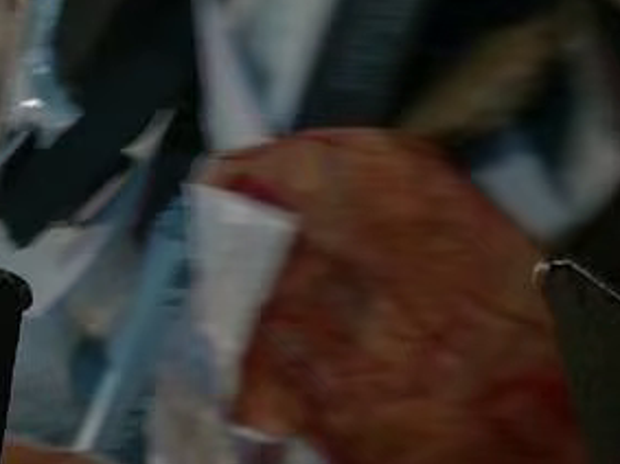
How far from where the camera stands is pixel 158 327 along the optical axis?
1.010 feet

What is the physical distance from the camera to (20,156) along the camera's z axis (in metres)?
0.286

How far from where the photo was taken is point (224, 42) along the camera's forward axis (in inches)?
8.96

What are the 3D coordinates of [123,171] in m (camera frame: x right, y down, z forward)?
(-0.062, -0.020, 0.291)

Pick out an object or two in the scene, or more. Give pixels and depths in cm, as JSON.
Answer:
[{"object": "wrapper", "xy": [366, 366], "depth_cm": 16.1}]

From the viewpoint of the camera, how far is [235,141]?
0.687 ft

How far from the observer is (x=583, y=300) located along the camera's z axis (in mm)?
104

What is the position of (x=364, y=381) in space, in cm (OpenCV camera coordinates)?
(0.9, 2.6, 15.9)

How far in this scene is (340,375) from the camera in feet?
0.528

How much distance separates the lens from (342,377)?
0.161m

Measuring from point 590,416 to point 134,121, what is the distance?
0.207 metres

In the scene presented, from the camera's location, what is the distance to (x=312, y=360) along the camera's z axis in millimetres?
163
